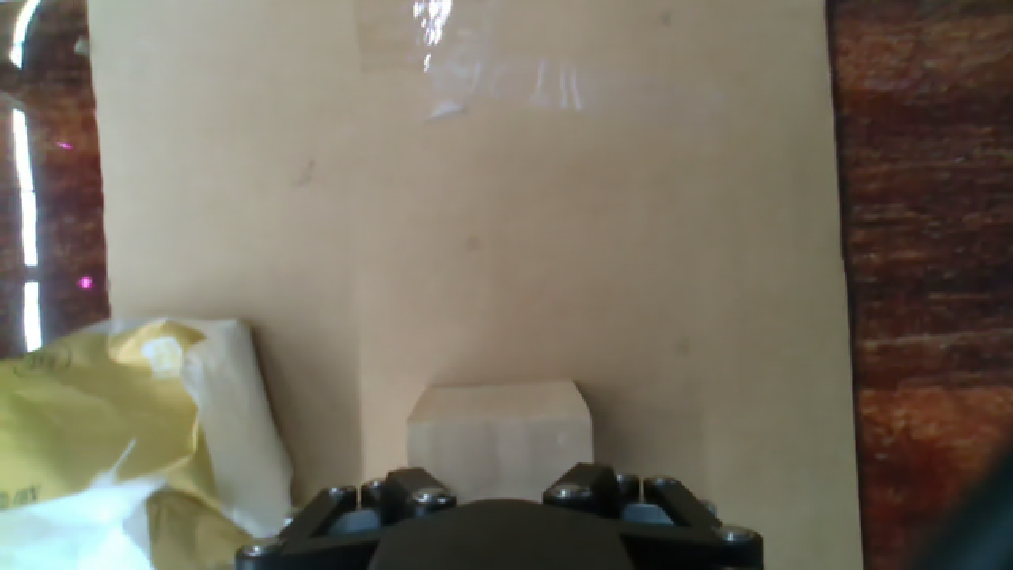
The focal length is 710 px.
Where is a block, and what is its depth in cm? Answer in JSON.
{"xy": [497, 436], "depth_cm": 20.0}
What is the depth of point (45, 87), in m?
0.289
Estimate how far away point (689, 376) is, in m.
0.287
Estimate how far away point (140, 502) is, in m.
0.230
